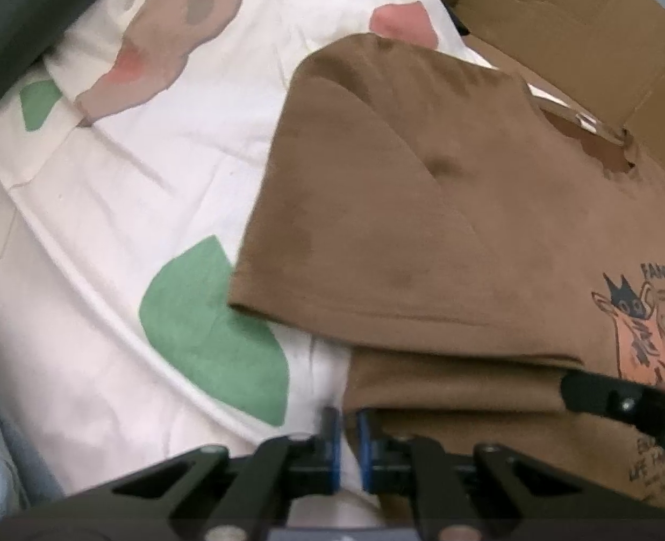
how far is it the white quilt located at (95, 268) to the brown cardboard box located at (588, 27)
(in cm)
Answer: Close to 59.1 centimeters.
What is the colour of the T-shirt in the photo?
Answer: Brown
What is the depth value of the white quilt located at (95, 268)? (in cm)
Answer: It's 14.7 centimeters away.
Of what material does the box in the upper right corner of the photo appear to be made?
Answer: The box appears to be made of cardboard.
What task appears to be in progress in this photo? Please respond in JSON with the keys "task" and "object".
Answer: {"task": "handling or folding a garment", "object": "T-shirt"}
